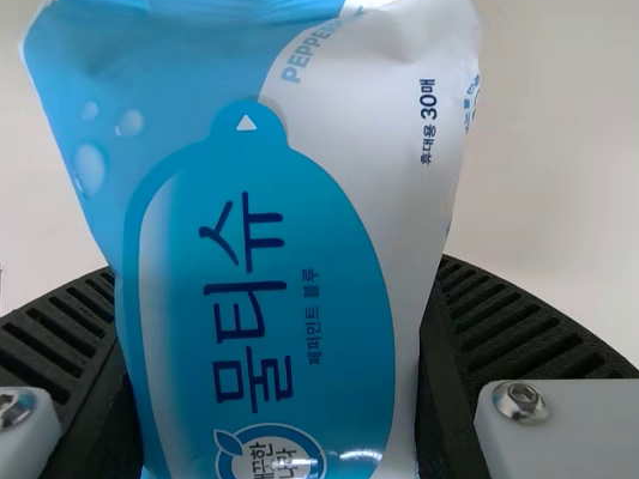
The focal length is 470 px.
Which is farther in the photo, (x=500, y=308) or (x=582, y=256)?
(x=582, y=256)

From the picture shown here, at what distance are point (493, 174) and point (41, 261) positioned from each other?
21.5cm

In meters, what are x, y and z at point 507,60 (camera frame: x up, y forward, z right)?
(0.079, 0.205, 0.083)

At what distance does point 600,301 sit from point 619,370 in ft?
0.56

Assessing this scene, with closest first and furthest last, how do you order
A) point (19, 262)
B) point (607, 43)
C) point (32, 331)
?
point (32, 331)
point (607, 43)
point (19, 262)

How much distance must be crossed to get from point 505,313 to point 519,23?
0.552 feet

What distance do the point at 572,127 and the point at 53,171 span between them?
0.24 metres

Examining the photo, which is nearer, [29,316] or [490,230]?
[29,316]

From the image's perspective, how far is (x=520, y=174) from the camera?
0.21 meters

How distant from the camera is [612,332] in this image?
0.22 metres

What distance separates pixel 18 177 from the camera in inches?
8.58

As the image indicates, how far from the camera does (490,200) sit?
0.21 meters

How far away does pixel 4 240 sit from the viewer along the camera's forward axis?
8.75 inches

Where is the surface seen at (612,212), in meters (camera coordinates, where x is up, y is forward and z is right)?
(0.012, 0.214, 0.135)

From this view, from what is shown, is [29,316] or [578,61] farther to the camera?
[578,61]

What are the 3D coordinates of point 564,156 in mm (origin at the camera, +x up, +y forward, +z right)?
(38, 210, 111)

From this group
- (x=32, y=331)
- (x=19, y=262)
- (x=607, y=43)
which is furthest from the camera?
(x=19, y=262)

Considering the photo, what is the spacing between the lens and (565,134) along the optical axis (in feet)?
0.69

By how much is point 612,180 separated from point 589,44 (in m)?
0.06

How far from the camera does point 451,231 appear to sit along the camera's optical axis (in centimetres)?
21.7

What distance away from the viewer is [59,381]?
0.238 ft

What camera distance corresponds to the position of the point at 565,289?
0.22 metres

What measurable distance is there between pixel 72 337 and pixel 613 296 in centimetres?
22.8
